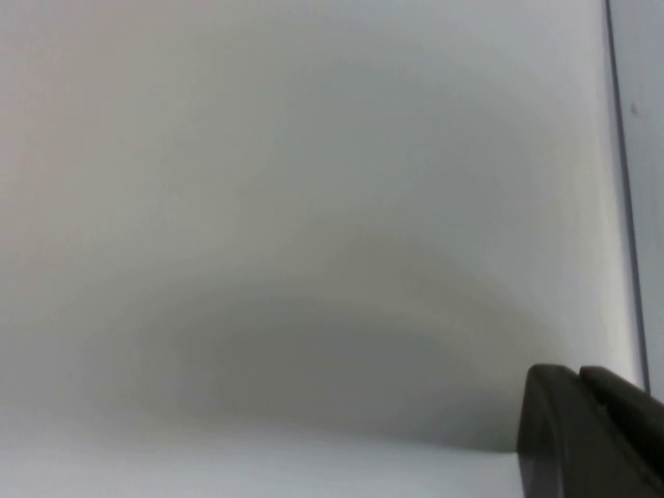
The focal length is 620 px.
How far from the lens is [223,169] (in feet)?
0.415

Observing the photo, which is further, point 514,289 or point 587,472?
point 514,289

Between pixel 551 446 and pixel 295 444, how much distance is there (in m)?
0.051

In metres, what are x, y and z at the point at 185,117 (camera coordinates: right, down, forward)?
(-0.028, -0.028, 0.125)

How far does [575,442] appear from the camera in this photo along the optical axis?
0.084 meters

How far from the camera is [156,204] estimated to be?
4.72 inches

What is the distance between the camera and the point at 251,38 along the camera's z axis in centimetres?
13.4

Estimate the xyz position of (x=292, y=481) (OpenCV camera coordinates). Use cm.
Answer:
(-0.7, 4.3, 12.1)

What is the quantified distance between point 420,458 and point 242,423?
38mm

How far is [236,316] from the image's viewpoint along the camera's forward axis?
12.2 cm

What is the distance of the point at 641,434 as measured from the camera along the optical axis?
88 mm

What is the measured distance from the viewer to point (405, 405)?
13.0 centimetres

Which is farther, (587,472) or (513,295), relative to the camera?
(513,295)

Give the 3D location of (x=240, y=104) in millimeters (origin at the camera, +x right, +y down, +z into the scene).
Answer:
(-18, -32, 130)

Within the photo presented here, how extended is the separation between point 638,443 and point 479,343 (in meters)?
0.049

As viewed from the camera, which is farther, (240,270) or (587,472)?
(240,270)

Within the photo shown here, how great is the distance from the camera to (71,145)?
0.378ft

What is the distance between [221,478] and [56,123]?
0.072 meters

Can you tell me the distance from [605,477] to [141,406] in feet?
0.250

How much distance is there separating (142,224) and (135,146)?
0.015 m

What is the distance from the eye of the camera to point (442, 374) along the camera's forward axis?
0.133 m
